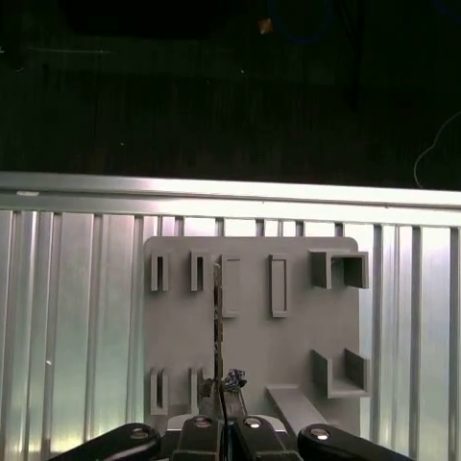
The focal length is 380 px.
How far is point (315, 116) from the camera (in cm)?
116.8
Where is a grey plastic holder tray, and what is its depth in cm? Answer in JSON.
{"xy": [290, 293], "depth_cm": 36.4}
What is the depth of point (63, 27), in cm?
115.2
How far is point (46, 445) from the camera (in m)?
0.360
